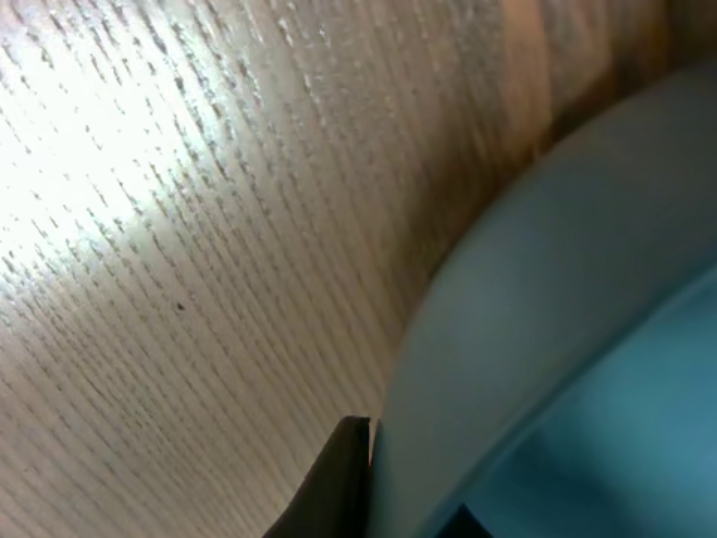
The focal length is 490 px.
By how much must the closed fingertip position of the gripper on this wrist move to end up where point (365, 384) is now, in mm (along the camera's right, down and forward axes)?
(1, -4, 32)

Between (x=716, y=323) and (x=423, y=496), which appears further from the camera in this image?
(x=716, y=323)

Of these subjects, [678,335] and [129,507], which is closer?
[678,335]

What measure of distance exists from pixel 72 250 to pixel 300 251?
0.051m

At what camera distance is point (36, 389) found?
128 mm

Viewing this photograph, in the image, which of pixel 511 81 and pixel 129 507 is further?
pixel 129 507

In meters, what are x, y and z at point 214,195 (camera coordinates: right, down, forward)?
(-0.030, -0.016, 0.102)

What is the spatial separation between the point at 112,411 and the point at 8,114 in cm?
7.8

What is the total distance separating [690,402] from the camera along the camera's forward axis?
12.6 centimetres

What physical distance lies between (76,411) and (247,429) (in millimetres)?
46

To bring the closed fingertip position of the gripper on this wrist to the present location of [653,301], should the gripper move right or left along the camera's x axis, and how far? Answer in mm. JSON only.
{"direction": "right", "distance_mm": 31}

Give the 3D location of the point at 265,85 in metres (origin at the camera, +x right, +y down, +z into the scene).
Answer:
(-0.018, -0.035, 0.092)

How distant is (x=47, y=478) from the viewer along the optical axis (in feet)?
0.473

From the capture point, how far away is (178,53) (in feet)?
0.292

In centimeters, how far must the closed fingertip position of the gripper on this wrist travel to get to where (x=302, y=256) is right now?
4.2

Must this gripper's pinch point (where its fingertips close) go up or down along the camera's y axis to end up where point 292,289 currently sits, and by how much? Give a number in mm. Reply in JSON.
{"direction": "up", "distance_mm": 29}

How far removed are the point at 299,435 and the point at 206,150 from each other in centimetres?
8.1

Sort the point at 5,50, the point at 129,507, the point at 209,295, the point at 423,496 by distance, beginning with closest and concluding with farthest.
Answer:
the point at 423,496, the point at 5,50, the point at 209,295, the point at 129,507

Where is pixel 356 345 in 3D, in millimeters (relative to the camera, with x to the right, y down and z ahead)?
(-1, 19, 121)

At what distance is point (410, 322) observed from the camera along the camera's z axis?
116 millimetres

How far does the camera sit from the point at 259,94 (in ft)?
0.304

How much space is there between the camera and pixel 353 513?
65 mm

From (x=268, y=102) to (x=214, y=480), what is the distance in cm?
11.1

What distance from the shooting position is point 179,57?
90 millimetres

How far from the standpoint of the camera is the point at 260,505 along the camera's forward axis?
0.149 m

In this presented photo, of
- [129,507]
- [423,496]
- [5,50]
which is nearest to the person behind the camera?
[423,496]

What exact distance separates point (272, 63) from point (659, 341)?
0.110 m
